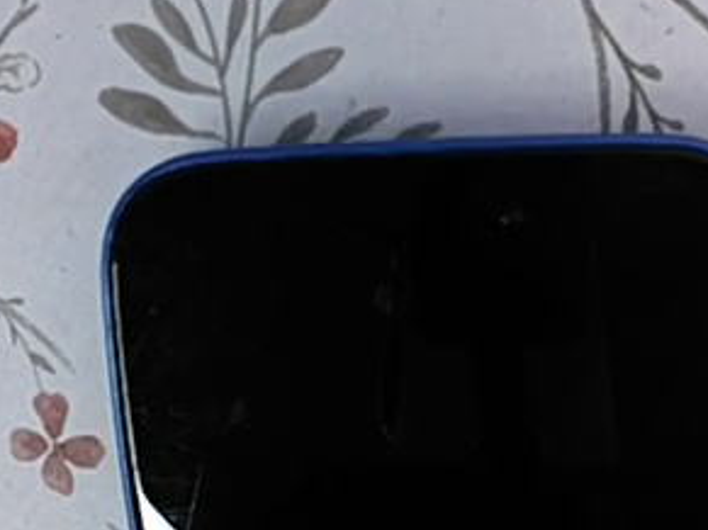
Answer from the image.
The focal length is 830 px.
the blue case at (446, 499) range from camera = 83 mm
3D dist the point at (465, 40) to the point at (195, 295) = 40 mm
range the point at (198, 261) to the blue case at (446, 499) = 35 mm
